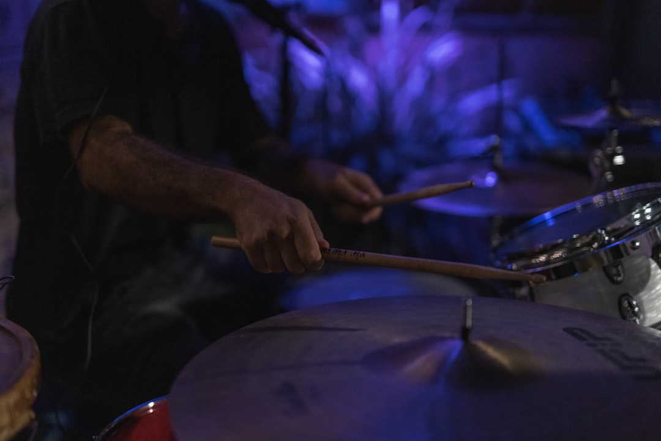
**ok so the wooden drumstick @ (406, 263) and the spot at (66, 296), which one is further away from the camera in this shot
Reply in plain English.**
Of the pair the wooden drumstick @ (406, 263) and the spot at (66, 296), the one farther out is the spot at (66, 296).

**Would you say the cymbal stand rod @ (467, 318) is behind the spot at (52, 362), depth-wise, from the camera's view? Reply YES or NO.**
NO

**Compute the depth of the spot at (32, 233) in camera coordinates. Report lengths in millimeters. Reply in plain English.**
The spot at (32, 233) sits 1359 millimeters from the camera.

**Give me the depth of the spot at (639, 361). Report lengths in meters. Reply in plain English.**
From where the picture was taken, the spot at (639, 361) is about 0.946 meters away.

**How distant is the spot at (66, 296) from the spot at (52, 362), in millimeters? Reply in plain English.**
The vector from the spot at (52, 362) to the spot at (66, 296) has a length of 105 millimeters.

